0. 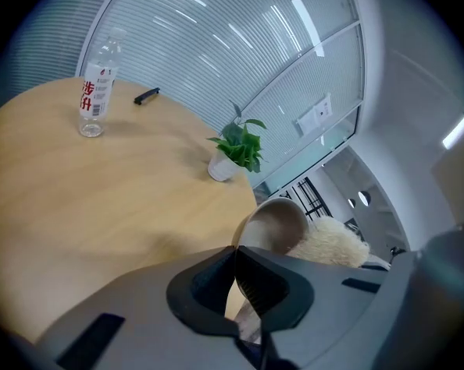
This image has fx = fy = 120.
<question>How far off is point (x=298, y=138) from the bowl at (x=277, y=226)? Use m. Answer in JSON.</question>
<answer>{"answer_m": 1.519}</answer>
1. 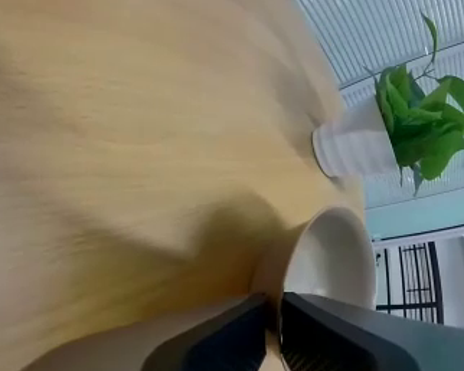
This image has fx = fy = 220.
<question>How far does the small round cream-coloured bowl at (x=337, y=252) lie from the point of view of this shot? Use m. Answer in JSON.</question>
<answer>{"answer_m": 0.143}</answer>
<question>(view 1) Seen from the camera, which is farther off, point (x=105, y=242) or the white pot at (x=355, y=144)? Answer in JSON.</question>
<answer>{"answer": "white pot at (x=355, y=144)"}</answer>
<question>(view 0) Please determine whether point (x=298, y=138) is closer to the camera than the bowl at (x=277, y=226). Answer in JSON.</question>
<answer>{"answer": false}</answer>
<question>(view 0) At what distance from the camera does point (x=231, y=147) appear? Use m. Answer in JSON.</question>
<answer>{"answer_m": 0.307}</answer>
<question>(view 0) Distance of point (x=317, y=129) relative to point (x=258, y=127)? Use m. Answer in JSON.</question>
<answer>{"answer_m": 0.919}</answer>
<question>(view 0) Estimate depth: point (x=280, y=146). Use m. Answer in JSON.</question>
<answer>{"answer_m": 1.345}</answer>
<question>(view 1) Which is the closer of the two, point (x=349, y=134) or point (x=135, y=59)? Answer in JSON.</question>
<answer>{"answer": "point (x=135, y=59)"}</answer>
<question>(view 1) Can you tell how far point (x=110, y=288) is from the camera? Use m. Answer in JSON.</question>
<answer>{"answer_m": 0.089}</answer>
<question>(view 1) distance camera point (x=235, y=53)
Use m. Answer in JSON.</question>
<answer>{"answer_m": 0.202}</answer>
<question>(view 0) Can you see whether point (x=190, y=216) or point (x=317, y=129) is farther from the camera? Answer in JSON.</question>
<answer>{"answer": "point (x=317, y=129)"}</answer>
